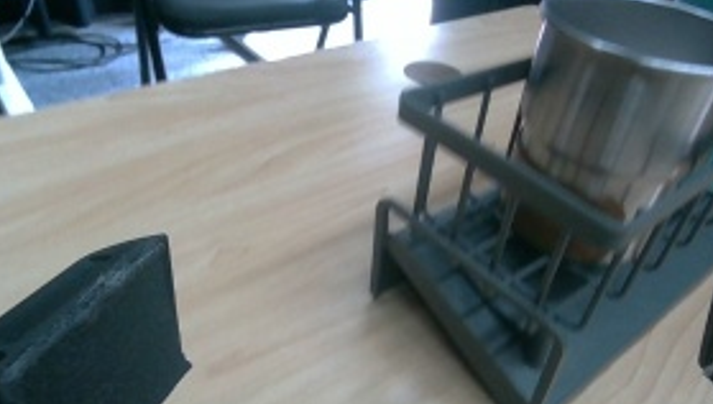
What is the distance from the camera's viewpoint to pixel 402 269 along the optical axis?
25.7cm

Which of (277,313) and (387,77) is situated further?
(387,77)

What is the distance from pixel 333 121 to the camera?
0.39m

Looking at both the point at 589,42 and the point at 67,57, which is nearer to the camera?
the point at 589,42

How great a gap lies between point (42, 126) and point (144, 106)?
2.47 inches

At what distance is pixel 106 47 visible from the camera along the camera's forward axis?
1890 mm

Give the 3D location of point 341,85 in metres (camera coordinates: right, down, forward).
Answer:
(-0.011, -0.089, 0.437)

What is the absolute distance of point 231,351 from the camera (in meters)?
0.23

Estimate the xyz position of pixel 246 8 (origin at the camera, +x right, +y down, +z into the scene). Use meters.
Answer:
(-0.198, -0.349, 1.050)

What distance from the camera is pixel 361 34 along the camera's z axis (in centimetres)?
120.2

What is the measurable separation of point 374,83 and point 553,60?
26.7 centimetres

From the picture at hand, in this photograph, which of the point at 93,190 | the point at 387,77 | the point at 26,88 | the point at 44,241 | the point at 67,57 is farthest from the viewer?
the point at 67,57

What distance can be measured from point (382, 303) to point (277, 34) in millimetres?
1913

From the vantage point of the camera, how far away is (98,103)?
1.272ft

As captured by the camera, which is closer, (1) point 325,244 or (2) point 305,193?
(1) point 325,244

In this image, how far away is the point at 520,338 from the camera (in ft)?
0.69

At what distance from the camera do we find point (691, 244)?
27.4 centimetres

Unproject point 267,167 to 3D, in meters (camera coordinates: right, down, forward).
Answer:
(-0.053, -0.020, 0.340)

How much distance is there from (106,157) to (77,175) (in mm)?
21

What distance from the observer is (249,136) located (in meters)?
0.37

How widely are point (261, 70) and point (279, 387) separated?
294 millimetres

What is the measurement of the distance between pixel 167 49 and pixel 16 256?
1.77 meters

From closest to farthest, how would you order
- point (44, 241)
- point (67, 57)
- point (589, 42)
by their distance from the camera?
point (589, 42) → point (44, 241) → point (67, 57)
